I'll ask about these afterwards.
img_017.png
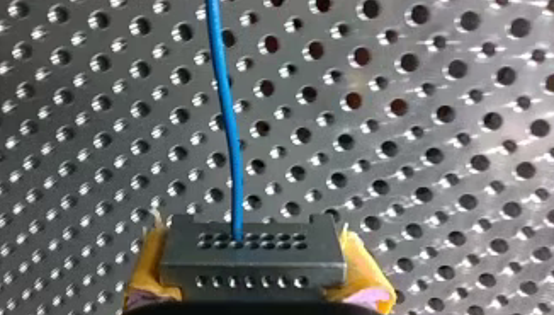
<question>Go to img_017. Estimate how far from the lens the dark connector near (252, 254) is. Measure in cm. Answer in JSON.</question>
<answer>{"estimate_cm": 11.1}</answer>
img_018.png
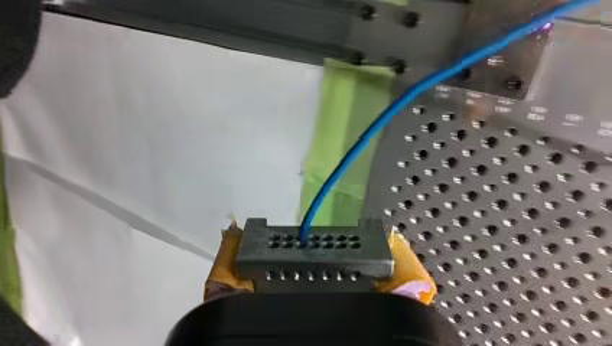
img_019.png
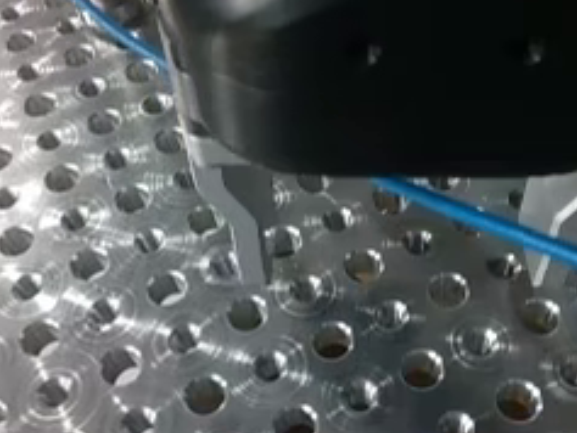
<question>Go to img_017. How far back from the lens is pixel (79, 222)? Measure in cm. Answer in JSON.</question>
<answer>{"estimate_cm": 27.9}</answer>
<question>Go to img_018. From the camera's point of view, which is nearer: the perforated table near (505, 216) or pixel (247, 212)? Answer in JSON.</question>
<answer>{"estimate": "perforated table near (505, 216)"}</answer>
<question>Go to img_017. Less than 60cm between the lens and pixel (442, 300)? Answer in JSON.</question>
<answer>{"estimate": true}</answer>
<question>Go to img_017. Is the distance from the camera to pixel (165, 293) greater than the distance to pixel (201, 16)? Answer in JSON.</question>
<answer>{"estimate": false}</answer>
